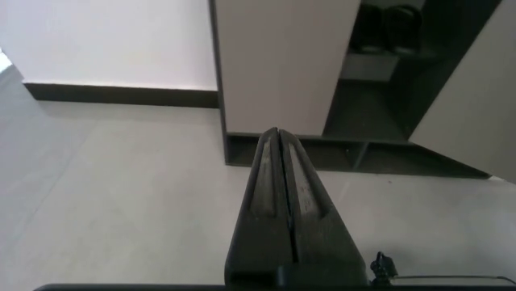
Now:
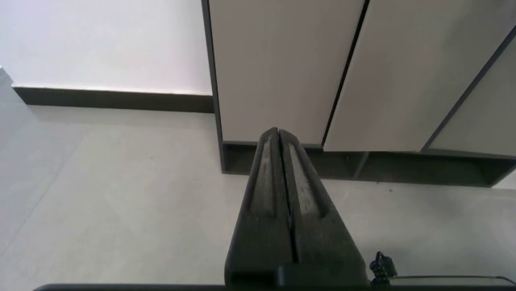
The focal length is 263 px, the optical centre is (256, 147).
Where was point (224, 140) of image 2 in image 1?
[228, 131]
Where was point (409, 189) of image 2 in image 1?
[408, 181]
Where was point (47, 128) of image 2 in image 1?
[56, 122]
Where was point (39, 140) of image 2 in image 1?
[49, 134]
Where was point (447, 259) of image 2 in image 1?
[443, 247]
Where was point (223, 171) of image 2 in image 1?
[227, 163]
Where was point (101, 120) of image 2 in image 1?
[108, 115]
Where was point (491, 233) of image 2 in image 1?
[486, 223]
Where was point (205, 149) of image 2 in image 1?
[209, 143]
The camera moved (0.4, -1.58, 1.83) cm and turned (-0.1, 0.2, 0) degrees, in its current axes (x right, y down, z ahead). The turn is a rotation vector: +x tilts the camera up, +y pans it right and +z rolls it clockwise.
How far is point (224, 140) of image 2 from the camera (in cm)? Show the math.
In image 1: (228, 131)
Lens distortion: small
Corrected for the turn = (228, 131) rotated by (0.1, -0.2, 0) degrees = (227, 131)
Disparity in y = 131 - 140 = -9 px, too small to triangulate
Depth ~ 47.7 cm
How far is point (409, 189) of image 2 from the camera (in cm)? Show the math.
In image 1: (408, 181)
Lens distortion: small
Corrected for the turn = (408, 181) rotated by (0.1, -0.2, 0) degrees = (407, 180)
Disparity in y = 180 - 189 = -9 px, too small to triangulate
Depth ~ 57.1 cm
